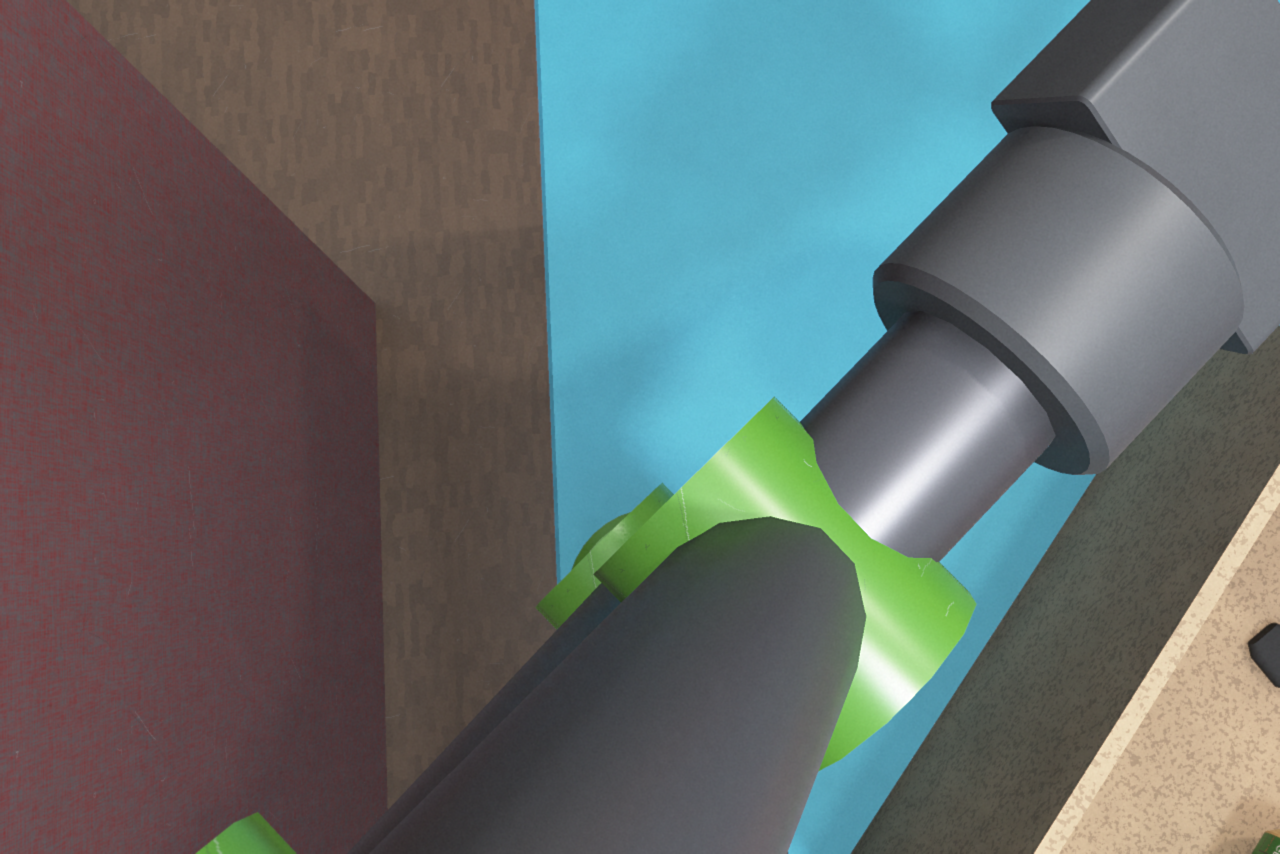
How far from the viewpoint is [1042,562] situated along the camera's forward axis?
0.57m

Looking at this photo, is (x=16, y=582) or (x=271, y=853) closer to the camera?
(x=271, y=853)

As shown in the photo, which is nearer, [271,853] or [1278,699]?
[271,853]

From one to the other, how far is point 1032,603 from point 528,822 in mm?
454

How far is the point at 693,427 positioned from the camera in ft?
1.89

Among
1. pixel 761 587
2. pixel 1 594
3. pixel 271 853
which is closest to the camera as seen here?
pixel 271 853

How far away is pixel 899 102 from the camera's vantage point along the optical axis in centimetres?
59.4

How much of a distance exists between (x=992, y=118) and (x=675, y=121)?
0.16 metres

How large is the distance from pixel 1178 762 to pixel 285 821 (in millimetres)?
668

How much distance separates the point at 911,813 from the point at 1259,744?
0.18 m

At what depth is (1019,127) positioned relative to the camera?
29.4 centimetres

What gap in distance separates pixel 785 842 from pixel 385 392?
1.23 meters

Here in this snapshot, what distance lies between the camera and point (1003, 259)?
0.26m

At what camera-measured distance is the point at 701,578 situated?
0.721ft

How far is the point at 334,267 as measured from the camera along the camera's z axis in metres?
1.18

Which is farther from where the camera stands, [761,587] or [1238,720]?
[1238,720]

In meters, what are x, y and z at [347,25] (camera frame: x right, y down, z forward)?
(-0.349, -0.479, 1.408)

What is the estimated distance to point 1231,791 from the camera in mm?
560

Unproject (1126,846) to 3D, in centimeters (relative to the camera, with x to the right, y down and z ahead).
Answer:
(22.9, 19.8, 55.6)

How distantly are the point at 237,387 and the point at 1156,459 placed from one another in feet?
2.05

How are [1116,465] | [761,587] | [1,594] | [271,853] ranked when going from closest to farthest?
1. [271,853]
2. [761,587]
3. [1,594]
4. [1116,465]

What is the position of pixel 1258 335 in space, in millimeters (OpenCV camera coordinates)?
(153, -23, 293)

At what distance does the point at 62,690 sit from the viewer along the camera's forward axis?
574 millimetres
